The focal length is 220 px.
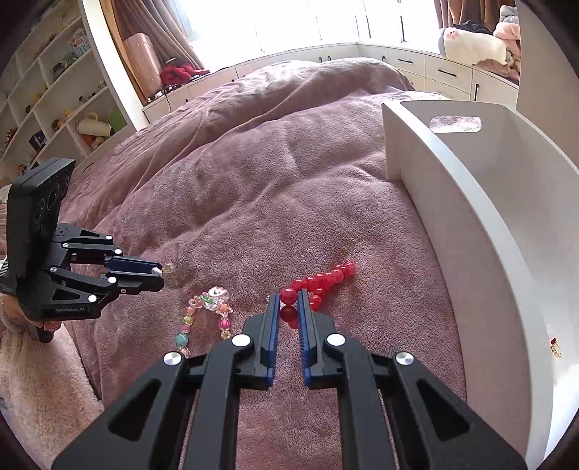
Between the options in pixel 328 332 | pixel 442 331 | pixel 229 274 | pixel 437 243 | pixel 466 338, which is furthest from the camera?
pixel 229 274

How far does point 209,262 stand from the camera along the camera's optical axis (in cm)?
21.6

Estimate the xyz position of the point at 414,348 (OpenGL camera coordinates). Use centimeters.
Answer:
(8.9, -7.7, -12.7)

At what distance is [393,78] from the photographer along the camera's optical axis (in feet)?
1.316

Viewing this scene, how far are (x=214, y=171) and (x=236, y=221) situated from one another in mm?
98

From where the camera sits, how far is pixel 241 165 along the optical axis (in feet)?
0.945

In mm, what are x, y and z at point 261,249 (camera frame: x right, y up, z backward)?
(-26, -8, -212)

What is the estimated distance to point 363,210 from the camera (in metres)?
0.208

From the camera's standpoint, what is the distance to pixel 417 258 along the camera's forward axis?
168mm

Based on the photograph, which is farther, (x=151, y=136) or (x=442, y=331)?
(x=151, y=136)

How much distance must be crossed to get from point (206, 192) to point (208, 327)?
0.566 ft

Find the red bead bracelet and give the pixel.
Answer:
(318, 286)

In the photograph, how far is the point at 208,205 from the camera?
10.42 inches

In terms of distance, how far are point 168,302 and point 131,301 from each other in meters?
0.058

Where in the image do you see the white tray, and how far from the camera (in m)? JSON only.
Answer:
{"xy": [470, 223], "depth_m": 0.090}

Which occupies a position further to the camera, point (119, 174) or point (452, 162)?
point (119, 174)

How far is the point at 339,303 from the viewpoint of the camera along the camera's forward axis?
0.546 feet

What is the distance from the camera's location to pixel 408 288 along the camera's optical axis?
6.11 inches

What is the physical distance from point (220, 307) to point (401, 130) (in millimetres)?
218
